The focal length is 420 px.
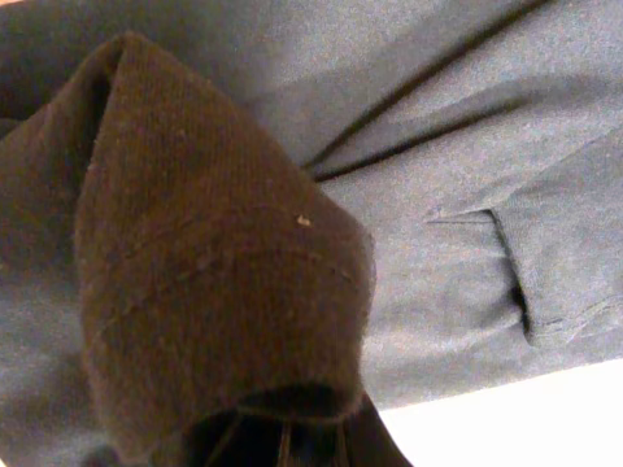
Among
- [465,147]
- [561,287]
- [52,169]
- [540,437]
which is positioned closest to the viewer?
[52,169]

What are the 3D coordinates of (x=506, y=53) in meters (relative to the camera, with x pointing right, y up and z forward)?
(0.071, 0.065, 0.152)

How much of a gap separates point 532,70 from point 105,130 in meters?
0.147

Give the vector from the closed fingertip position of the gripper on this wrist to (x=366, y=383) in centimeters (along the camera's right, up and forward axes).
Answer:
(2.8, -4.2, 11.9)

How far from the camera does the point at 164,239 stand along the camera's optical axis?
2.98 inches

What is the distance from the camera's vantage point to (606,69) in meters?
0.158

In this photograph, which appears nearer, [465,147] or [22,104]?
[22,104]

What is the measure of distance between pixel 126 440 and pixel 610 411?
1.011 ft

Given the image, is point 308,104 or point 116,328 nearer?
point 116,328

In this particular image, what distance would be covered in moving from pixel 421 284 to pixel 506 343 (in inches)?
2.55

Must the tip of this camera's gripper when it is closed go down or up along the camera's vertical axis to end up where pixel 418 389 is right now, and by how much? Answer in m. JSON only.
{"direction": "down", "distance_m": 0.049}

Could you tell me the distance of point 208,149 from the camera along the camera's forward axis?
3.41 inches

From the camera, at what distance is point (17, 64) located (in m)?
0.129

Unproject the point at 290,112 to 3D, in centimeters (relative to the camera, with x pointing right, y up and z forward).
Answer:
(-0.8, 4.3, 14.9)

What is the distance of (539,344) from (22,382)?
0.239 m

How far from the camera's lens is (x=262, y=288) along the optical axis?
70mm

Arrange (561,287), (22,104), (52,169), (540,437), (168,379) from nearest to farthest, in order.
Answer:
(168,379) < (52,169) < (22,104) < (561,287) < (540,437)

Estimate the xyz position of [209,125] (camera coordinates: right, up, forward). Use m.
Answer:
(-0.022, 0.023, 0.091)

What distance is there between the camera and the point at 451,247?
184 millimetres

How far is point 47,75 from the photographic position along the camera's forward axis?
0.132 m

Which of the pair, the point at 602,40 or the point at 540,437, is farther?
the point at 540,437

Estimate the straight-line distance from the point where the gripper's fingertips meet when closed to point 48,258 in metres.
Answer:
0.094

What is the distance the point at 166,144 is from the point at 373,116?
89 mm

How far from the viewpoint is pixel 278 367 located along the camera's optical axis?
0.065 metres

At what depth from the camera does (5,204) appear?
12.4cm

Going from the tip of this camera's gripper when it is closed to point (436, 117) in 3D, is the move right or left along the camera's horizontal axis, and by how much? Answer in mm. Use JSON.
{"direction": "right", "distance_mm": 47}

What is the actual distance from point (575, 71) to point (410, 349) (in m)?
0.139
